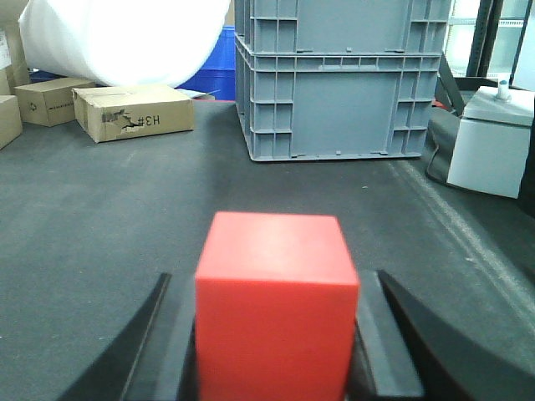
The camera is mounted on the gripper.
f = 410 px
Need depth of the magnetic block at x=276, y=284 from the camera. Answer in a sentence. The camera is 8 centimeters from the magnetic block at x=276, y=284.
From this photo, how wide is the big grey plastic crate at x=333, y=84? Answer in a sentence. That'd be about 21 centimeters.
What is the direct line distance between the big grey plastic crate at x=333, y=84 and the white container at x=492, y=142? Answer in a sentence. I'd say 31 centimeters.
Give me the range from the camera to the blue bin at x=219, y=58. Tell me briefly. Approximately 158 centimeters.
